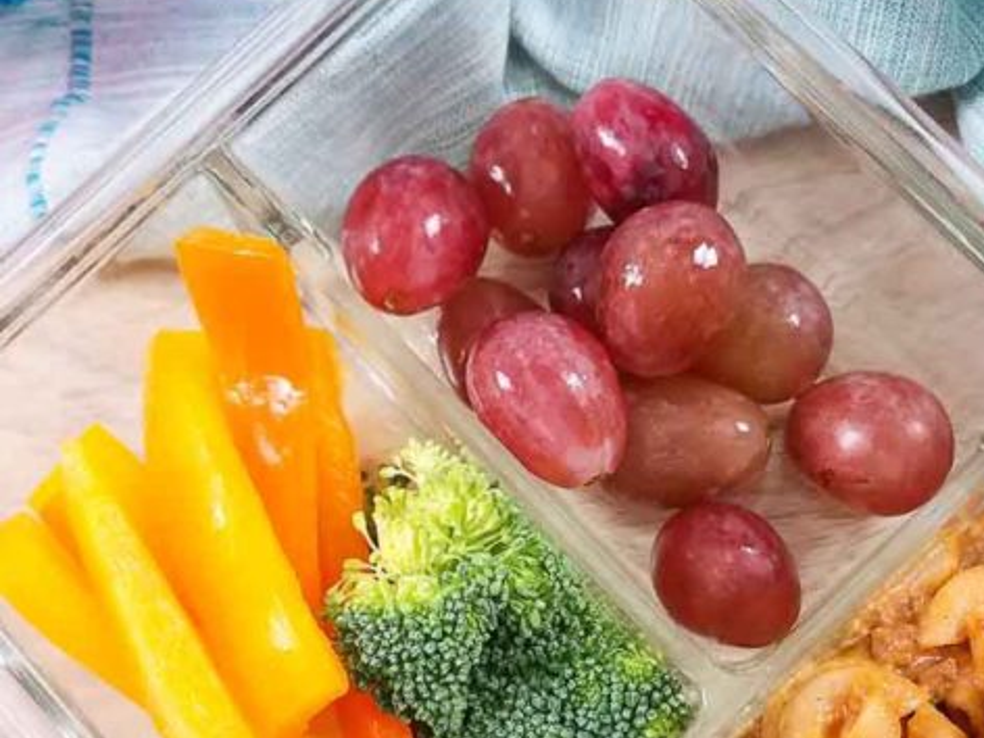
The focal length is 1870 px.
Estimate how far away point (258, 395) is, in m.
0.254
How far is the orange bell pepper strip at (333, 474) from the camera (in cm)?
26.0
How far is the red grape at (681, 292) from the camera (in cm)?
25.0
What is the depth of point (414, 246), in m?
0.262
